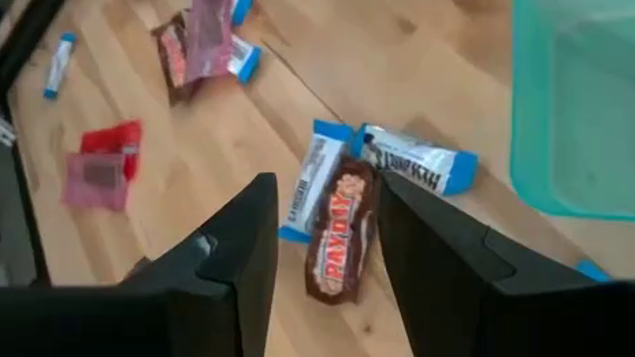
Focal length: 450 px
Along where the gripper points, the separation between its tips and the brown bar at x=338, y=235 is 139mm.
